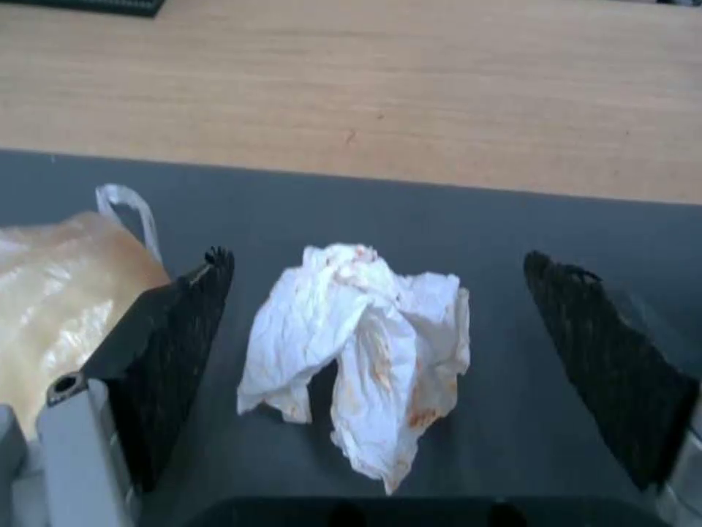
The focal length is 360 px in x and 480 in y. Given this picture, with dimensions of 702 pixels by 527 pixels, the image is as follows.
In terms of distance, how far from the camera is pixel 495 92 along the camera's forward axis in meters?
0.293

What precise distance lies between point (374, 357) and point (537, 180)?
0.617 ft

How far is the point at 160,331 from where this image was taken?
82 mm

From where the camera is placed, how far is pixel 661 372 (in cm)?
7.3

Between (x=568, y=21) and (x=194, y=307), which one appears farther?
(x=568, y=21)

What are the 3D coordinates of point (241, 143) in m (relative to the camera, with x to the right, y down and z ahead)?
(-0.070, -0.057, 0.229)

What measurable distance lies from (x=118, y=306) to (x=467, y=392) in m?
0.139

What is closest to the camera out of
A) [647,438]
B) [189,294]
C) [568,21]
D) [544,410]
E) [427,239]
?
[647,438]

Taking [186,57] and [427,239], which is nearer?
[427,239]

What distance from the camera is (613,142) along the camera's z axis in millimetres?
277

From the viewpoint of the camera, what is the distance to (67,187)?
196 mm

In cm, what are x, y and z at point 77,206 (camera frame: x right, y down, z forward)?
(-14.7, -2.2, 19.0)

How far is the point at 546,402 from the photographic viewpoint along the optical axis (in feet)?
0.534

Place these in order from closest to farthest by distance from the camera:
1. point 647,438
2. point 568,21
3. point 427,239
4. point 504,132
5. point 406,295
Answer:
point 647,438
point 406,295
point 427,239
point 504,132
point 568,21

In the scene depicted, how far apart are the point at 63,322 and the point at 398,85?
24.8 centimetres

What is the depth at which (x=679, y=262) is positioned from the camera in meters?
0.219

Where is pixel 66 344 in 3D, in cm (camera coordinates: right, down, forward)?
(-8.0, 1.7, 9.9)

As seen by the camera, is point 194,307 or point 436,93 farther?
point 436,93

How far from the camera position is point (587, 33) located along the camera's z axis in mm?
377

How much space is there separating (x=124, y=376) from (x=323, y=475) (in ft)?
0.289

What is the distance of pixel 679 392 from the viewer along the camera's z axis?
2.73 inches

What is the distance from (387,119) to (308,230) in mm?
101

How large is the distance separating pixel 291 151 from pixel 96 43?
18.0cm
